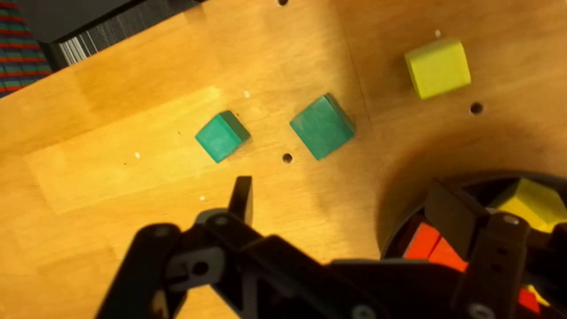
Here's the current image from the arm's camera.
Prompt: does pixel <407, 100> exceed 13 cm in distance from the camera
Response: Yes.

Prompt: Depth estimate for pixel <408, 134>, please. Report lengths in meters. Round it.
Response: 0.27 m.

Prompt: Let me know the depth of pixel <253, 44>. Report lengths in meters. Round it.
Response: 0.28 m.

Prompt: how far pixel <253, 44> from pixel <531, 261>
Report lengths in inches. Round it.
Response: 10 in.

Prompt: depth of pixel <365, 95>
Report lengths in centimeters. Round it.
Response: 27 cm.

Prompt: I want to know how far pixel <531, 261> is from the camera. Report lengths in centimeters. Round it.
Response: 11 cm.

